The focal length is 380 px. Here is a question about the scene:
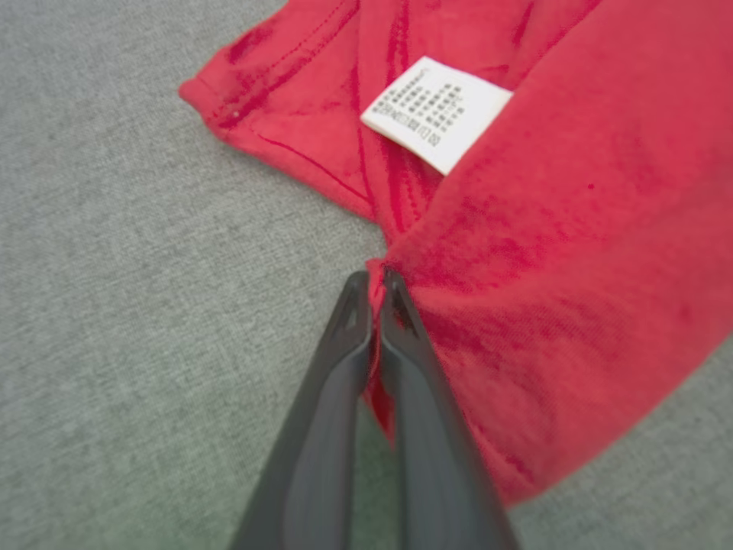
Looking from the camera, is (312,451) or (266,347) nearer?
(312,451)

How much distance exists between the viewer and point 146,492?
0.270ft

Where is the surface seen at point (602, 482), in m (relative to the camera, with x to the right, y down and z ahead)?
(0.054, 0.048, 0.086)

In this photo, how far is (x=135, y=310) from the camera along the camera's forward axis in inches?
3.62

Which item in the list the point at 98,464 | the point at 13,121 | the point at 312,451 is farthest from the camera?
the point at 13,121

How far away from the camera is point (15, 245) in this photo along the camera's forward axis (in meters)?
0.097

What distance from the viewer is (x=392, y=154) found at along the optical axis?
102mm

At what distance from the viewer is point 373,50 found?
0.354 ft

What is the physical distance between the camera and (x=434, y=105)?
0.095 m

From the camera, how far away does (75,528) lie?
80 millimetres

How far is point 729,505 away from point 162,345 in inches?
5.55

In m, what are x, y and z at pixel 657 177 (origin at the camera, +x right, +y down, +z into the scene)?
(0.078, -0.026, 0.098)

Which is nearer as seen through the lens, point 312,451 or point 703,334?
point 312,451

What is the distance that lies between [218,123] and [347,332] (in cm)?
6.7

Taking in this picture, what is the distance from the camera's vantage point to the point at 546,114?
96 millimetres

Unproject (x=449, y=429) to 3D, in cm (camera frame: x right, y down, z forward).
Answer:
(1.4, 2.6, 6.3)

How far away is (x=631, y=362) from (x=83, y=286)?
0.136 metres

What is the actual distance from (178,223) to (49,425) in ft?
0.185

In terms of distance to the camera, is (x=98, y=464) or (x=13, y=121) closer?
(x=98, y=464)

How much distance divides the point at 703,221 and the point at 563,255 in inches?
1.42

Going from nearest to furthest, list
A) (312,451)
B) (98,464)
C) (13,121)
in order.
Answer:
(312,451), (98,464), (13,121)

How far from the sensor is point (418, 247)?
0.095 m

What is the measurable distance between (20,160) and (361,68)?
10.4 cm
